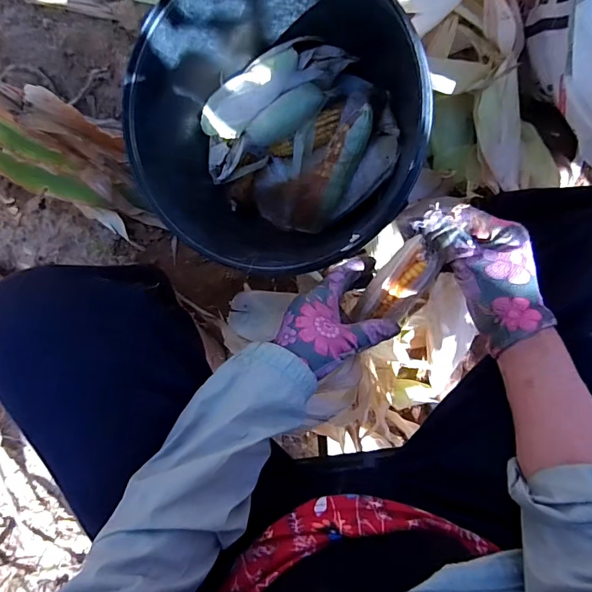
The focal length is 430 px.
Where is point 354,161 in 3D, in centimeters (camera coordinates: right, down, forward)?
(8.4, -19.6, 62.4)

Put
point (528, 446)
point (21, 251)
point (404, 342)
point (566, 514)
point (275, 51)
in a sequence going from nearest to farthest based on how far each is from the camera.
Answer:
point (566, 514) < point (528, 446) < point (275, 51) < point (404, 342) < point (21, 251)

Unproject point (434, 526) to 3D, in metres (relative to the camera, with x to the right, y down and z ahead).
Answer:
(0.100, 0.165, 0.314)

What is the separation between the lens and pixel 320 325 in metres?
0.374

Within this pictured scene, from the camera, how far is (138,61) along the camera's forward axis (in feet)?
1.438

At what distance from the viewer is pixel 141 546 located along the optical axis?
281 millimetres

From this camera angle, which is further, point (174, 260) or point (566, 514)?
point (174, 260)

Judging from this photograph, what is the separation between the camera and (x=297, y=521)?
32.5 cm

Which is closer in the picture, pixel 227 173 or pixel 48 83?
pixel 227 173

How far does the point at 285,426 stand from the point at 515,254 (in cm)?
22.0

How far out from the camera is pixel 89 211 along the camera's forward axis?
2.488 ft

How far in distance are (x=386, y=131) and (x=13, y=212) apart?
660mm

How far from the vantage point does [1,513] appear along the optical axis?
0.796 meters

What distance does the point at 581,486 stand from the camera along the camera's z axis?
27.3cm

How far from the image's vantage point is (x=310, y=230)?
0.683 m

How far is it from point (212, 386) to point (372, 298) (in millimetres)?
169

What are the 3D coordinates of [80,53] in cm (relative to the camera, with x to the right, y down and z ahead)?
(-41.3, -46.7, 81.2)

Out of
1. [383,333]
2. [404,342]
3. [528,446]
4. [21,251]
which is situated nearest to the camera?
[528,446]

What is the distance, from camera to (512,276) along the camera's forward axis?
32.1 centimetres

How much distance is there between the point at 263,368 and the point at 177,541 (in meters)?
0.134

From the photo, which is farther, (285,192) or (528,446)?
(285,192)

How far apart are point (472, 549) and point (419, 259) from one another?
21.9 centimetres

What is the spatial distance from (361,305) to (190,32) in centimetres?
35.6
